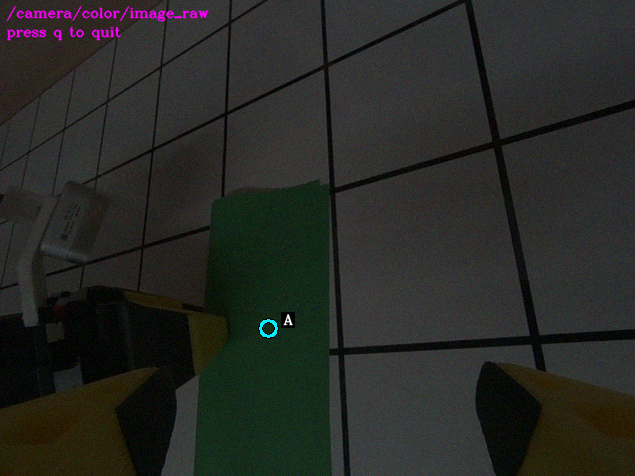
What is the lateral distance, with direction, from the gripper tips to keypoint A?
1.4 inches to the left
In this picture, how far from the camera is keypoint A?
10.1 inches
